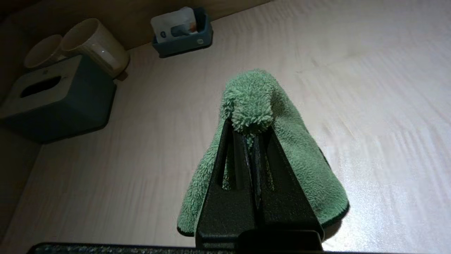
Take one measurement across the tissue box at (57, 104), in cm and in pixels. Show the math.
Actual span ≈ 13.1 cm
Endpoints: (46, 67), (68, 136)
Span in the image = sqrt((68 - 46)^2 + (136 - 67)^2) = 72 px
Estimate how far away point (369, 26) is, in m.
0.356
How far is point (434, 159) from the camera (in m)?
0.244
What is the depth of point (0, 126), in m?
0.393
